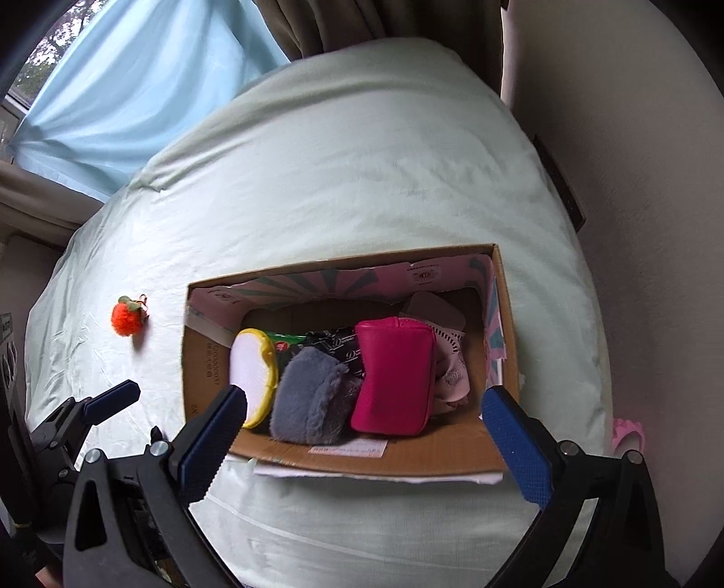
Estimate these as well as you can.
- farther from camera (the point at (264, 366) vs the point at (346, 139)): The point at (346, 139).
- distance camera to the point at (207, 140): 456 millimetres.
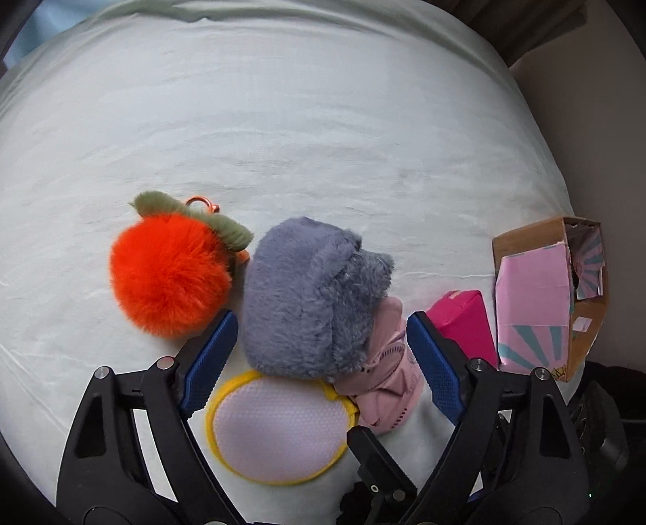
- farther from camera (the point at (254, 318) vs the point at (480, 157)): The point at (480, 157).
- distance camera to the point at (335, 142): 237 millimetres.
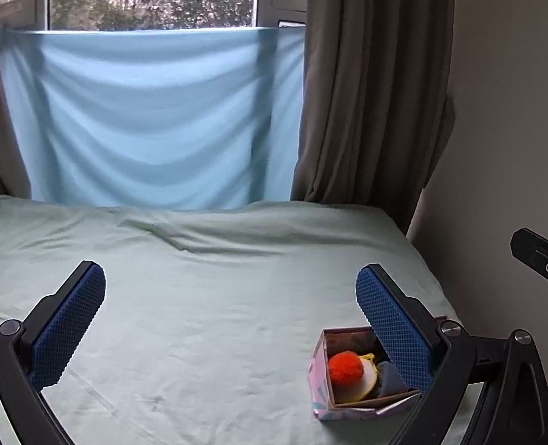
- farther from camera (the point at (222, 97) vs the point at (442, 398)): The point at (222, 97).
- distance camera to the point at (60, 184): 1034 millimetres.
